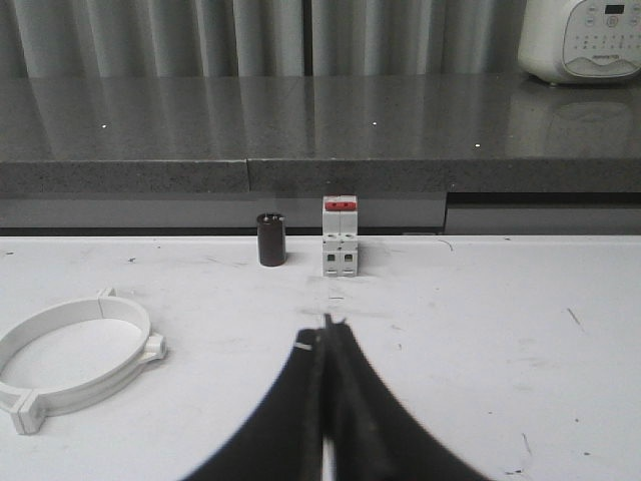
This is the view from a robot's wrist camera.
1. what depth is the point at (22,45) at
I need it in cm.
About 115.9 cm.
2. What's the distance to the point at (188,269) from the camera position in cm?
Around 52.5 cm.
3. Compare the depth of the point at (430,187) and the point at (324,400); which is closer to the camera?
The point at (324,400) is nearer the lens.
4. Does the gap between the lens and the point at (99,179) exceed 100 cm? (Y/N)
N
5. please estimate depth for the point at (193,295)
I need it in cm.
48.2 cm or so.
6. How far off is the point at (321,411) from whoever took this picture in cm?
Approximately 8.1 cm.
